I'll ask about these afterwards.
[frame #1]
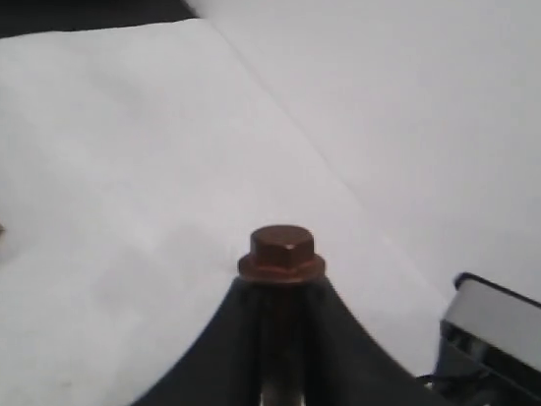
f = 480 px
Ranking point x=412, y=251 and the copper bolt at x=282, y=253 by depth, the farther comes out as point x=412, y=251.
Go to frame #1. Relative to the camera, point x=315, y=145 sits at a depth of 71.7 cm.
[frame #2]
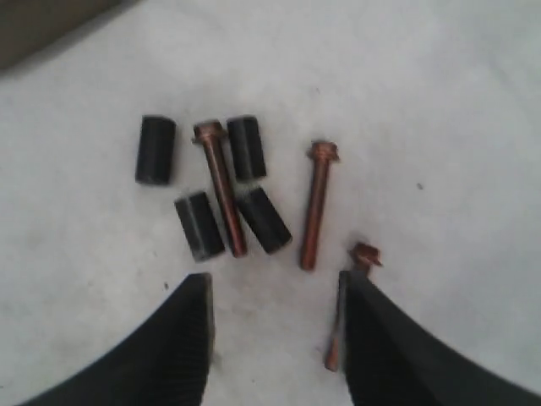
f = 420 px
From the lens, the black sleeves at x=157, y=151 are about 21.3 cm away.
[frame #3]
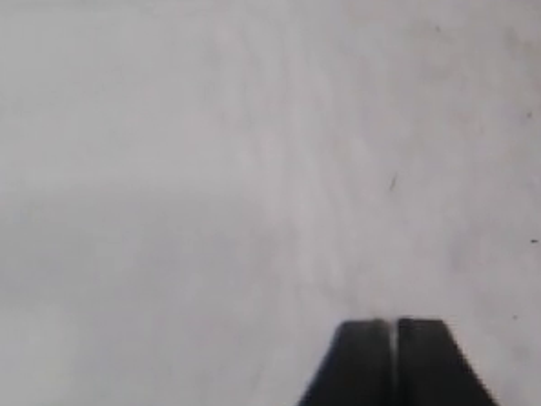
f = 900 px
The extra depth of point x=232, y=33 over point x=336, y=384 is 21.1 cm.
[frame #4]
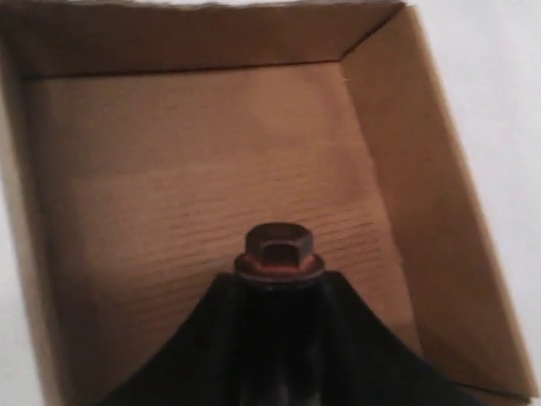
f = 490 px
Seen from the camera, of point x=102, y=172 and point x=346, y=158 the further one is point x=346, y=158.
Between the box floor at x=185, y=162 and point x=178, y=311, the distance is 6.2 cm.
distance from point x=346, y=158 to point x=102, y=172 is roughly 11.7 cm
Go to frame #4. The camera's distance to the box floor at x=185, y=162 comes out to 21.2 cm.
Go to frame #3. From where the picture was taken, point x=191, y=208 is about 27.6 cm away.
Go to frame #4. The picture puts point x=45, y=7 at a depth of 15.7 cm.
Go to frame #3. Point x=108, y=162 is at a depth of 27.7 cm.
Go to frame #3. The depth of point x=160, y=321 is 25.9 cm.
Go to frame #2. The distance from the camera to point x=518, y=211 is 27.9 cm.
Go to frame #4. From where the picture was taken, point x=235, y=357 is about 9.6 cm away.
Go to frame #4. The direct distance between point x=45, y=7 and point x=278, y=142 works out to 11.3 cm.
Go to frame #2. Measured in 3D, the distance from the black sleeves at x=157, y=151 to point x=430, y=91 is 17.6 cm.
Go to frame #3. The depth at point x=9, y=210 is 26.4 cm.
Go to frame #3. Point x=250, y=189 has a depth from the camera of 28.3 cm.
